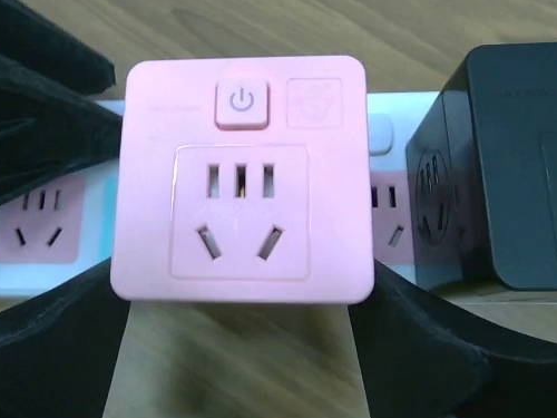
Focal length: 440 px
To nest the pink cube socket onto the black cube adapter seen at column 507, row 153, which horizontal direction must the pink cube socket move as the camera sees it: right or left?
A: right
B: left
A: right

In the image, which direction should the pink cube socket be nudged to increase its distance from the black cube adapter, left or right?
A: left
B: right
A: left

